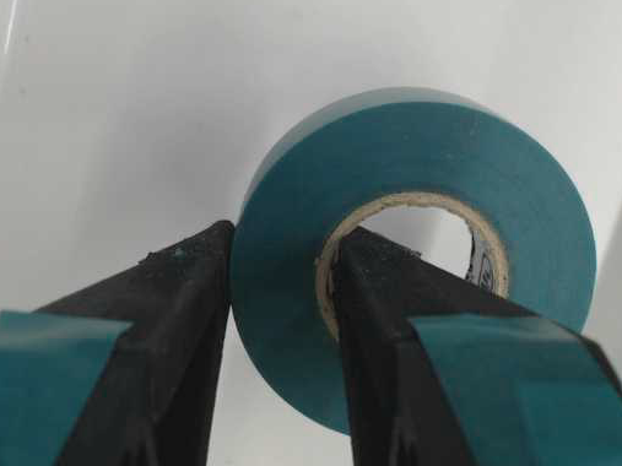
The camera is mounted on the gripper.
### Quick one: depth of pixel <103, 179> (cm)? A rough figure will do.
20 cm.

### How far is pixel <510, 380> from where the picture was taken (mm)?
79 mm.

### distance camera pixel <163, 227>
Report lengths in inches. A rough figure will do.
8 in.

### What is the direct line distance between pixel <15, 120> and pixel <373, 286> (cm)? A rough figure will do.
13 cm.

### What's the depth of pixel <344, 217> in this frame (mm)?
133 mm.

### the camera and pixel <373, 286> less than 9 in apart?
Yep.

